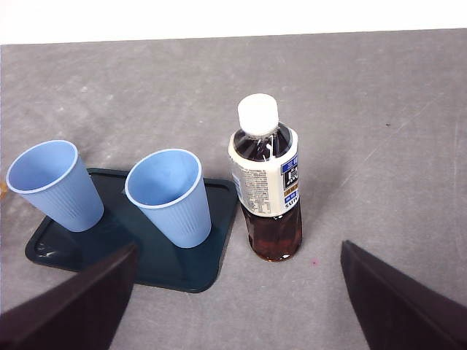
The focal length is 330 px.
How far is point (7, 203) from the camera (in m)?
0.500
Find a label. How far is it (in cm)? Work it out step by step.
Position in the image: (266, 185)
Endpoints: (232, 178), (297, 171)
Span in pixels = sqrt((297 - 232)**2 + (178 - 171)**2) = 65 px
Real span ~ 5.8 cm
Depth = focal length * real span / span in pixels = 330 * 5.8 / 65 = 29.4 cm
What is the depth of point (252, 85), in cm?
61.2
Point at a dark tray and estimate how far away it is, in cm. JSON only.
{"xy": [171, 266], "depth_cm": 39.5}
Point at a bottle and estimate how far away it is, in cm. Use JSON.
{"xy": [263, 149], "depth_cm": 26.1}
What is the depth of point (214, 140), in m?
0.531
